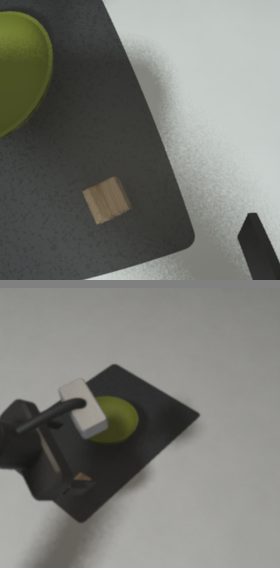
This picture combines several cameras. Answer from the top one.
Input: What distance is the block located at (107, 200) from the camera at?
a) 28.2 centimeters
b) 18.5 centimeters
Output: b)
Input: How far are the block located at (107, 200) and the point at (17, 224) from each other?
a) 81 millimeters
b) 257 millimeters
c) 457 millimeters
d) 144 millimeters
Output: a)
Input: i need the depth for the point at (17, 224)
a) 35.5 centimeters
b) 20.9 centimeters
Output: b)
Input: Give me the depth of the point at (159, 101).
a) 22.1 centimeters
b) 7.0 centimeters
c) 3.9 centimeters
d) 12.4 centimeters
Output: a)
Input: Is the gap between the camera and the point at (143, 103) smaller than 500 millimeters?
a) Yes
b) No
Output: a)
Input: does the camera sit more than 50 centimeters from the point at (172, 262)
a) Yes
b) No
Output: b)
